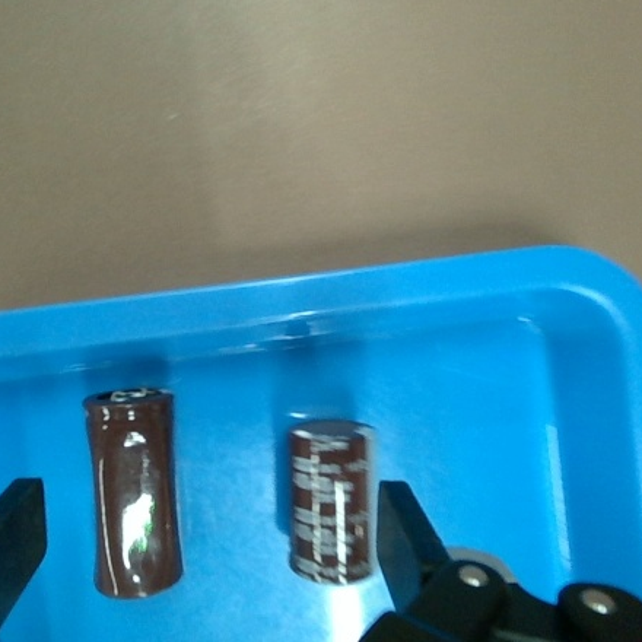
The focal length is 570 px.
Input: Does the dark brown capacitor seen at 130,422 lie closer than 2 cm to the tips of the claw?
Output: no
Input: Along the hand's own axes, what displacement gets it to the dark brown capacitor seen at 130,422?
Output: left by 2.5 cm, up by 2.4 cm, forward by 0.9 cm
